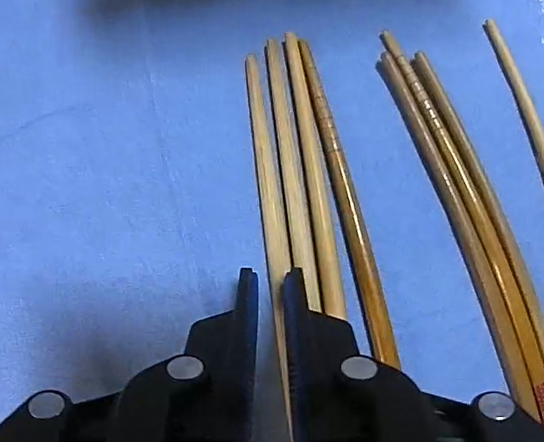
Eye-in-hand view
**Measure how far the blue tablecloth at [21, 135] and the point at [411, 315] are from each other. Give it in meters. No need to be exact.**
about 0.15 m

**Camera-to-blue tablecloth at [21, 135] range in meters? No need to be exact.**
about 0.14 m

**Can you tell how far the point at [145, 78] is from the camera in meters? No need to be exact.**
about 0.15 m

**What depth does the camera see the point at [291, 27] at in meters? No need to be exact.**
about 0.15 m

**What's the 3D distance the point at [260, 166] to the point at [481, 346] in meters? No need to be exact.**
about 0.10 m

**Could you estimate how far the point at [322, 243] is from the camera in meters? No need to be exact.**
about 0.14 m

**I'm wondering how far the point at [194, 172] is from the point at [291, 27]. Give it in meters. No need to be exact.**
about 0.07 m

